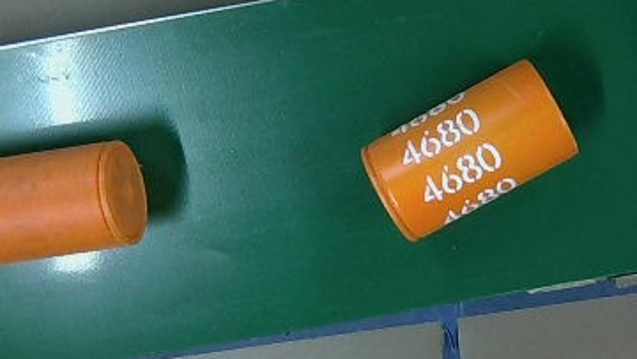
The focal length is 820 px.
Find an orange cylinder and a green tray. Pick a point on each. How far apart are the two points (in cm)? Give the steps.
Orange cylinder: at (501, 133), depth ~ 33.8 cm
Green tray: at (245, 106), depth ~ 36.8 cm
Difference in the image plane ~ 11.3 cm
Depth difference = 36.8 - 33.8 = 3.0 cm
Distance = sqrt(difference in the image plane**2 + depth difference**2) = sqrt(11.3**2 + 3.0**2) = 11.7 cm
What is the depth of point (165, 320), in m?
0.384
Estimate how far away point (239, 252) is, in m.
0.379
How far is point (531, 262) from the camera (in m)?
0.381
